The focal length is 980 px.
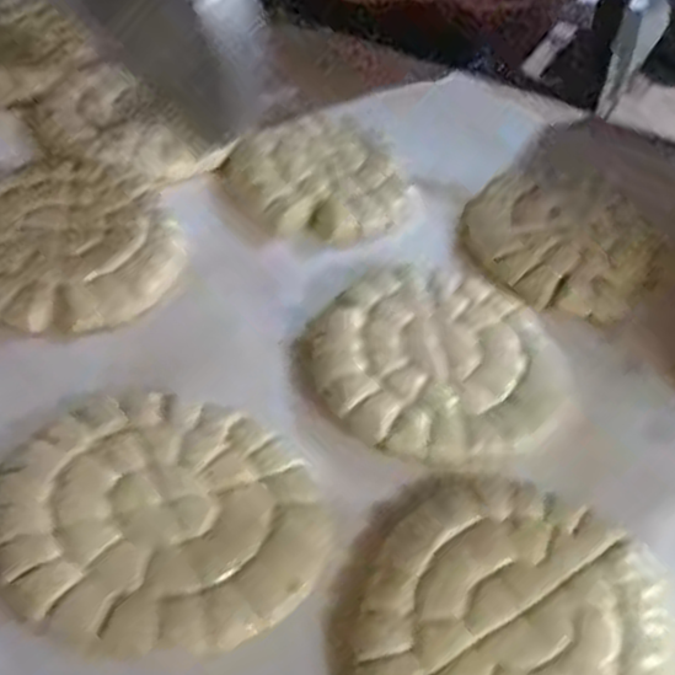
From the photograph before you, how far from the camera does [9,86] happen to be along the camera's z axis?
124.2 centimetres

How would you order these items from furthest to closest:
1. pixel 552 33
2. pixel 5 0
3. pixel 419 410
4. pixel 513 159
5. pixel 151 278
pixel 552 33 > pixel 5 0 > pixel 513 159 > pixel 151 278 > pixel 419 410

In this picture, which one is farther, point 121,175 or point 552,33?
point 552,33

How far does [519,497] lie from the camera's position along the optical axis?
0.852m

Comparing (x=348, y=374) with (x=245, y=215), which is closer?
(x=348, y=374)

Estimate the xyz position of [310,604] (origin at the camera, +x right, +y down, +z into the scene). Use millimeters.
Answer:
(-20, 210, 782)

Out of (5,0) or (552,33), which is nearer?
(5,0)

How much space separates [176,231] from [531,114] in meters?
0.518

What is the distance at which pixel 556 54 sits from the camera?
7.117 feet

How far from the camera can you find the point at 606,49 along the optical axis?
7.069ft

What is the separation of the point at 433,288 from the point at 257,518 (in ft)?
1.059

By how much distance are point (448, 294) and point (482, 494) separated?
240 millimetres

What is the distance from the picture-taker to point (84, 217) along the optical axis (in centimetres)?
107.0

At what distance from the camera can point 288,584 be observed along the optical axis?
0.792 meters

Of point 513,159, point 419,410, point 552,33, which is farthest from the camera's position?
point 552,33

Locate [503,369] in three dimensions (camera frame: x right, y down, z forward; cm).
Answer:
(16.1, 3.0, 94.3)

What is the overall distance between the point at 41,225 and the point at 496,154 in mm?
548

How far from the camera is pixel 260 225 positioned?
1086mm

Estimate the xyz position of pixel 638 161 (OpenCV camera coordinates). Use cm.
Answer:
(38.8, -22.7, 124.1)

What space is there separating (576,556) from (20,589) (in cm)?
44.1

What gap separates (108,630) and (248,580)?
111 millimetres

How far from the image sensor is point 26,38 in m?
1.404

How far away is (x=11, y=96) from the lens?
123.6 centimetres
